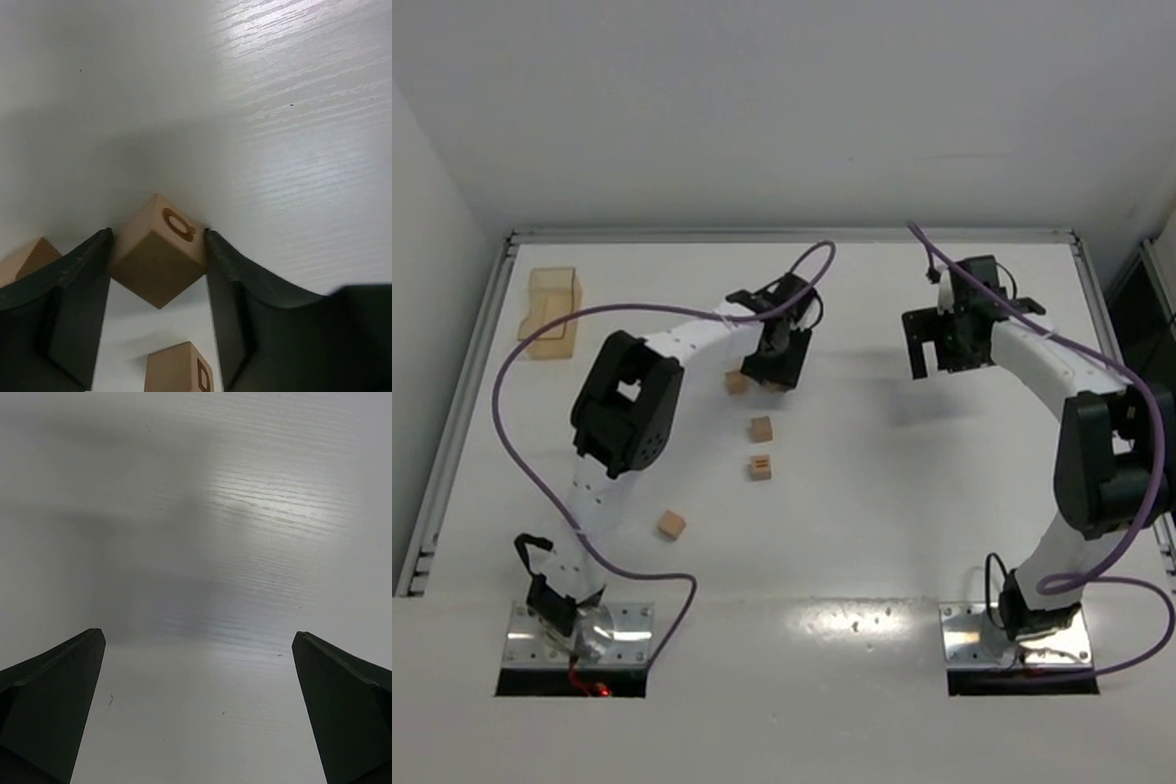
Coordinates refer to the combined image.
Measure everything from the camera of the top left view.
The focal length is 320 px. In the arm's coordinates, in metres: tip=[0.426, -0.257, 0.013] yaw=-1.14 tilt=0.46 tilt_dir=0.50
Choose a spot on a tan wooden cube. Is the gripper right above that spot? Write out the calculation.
Tan wooden cube: at (156, 266)
Where the gripper would land: (156, 236)
Offset right in the picture ≈ 0.002 m
Offset up in the picture ≈ 0.004 m
Picture right, in the arm's axes = (cos(yaw), sin(yaw)) = (cos(-1.14), sin(-1.14)) = (0.418, -0.909)
Picture up, in the arm's axes = (-sin(yaw), cos(yaw)) = (0.909, 0.418)
Move = offset right × picture right + offset up × picture up = 0.002 × (0.418, -0.909) + 0.004 × (0.909, 0.418) = (0.004, 0.000) m
Target = tip + move = (0.426, -0.257) + (0.004, 0.000) = (0.430, -0.257) m
Distance to move = √(0.004² + 0.000²) = 0.004 m
Lined up (within 0.02 m)? 0.004 < 0.02, so yes
